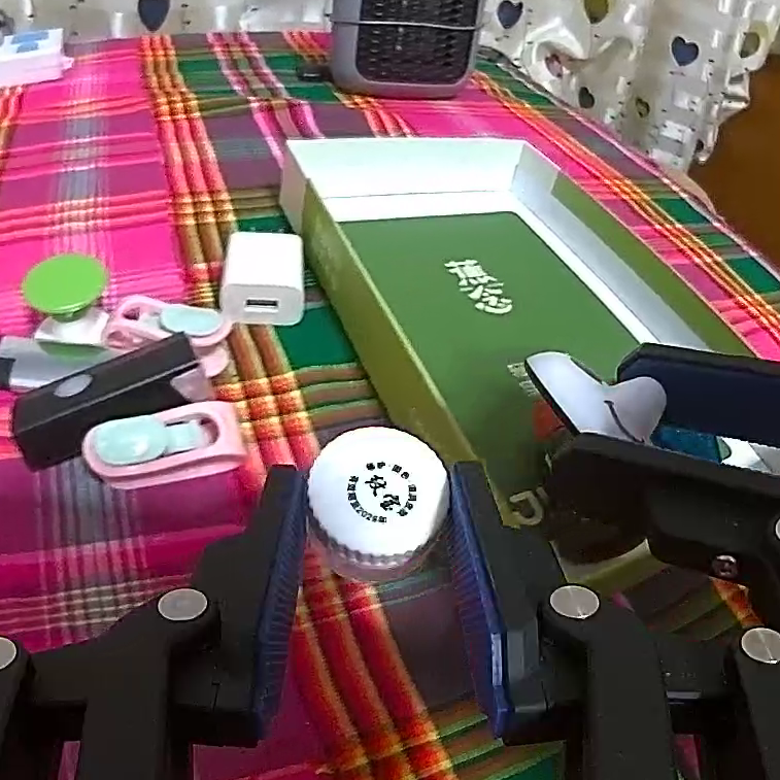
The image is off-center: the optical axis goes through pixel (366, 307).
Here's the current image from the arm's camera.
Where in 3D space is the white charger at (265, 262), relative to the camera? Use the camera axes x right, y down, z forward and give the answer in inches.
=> (-1.7, -0.9, 10.1)
